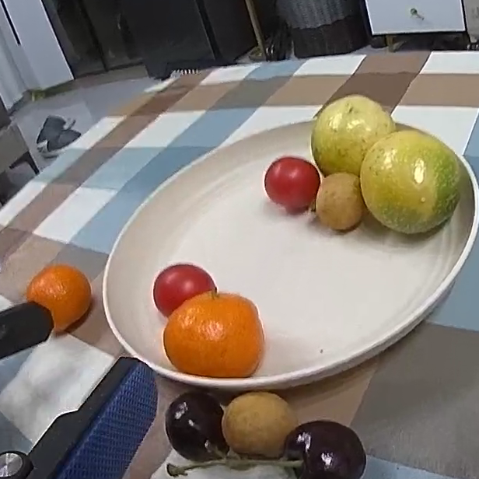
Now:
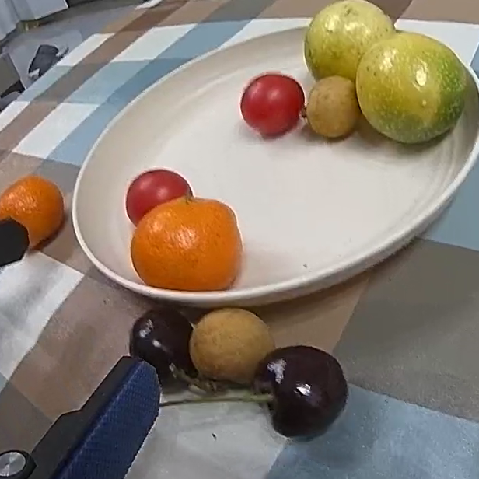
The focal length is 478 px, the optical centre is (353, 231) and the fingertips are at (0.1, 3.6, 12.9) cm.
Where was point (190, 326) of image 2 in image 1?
[221, 407]
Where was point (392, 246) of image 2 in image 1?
[399, 331]
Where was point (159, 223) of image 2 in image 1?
[190, 318]
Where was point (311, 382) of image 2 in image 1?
[333, 450]
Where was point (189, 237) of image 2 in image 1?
[217, 330]
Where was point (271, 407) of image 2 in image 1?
[298, 472]
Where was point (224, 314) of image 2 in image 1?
[251, 397]
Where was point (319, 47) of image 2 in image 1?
[325, 144]
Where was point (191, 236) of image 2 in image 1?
[220, 329]
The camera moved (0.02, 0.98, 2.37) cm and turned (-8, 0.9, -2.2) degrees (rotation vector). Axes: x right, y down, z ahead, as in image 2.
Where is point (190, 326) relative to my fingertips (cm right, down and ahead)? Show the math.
In image 1: (221, 407)
Lens distortion: too large to triangulate
Depth by eye: about 17.1 cm
Right of the camera: about -6.2 cm
Down from the camera: about 3.6 cm
Offset = (right, down, depth) - fingertips = (-6.2, 3.6, 17.1) - (0.1, 3.6, 12.9) = (-6.3, 0.0, 4.2) cm
Would the fingertips close on that exact spot? no
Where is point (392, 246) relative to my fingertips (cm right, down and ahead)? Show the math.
In image 1: (399, 331)
Lens distortion: too large to triangulate
Depth by eye: about 16.6 cm
Right of the camera = (x - centre x) * depth / focal length = (392 - 353) * 16.6 / 478 = 1.4 cm
Down from the camera = (y - centre y) * depth / focal length = (246 - 231) * 16.6 / 478 = 0.5 cm
Offset = (right, down, depth) - fingertips = (1.4, 0.5, 16.6) - (0.1, 3.6, 12.9) = (1.3, -3.1, 3.7) cm
Would the fingertips close on that exact spot? no
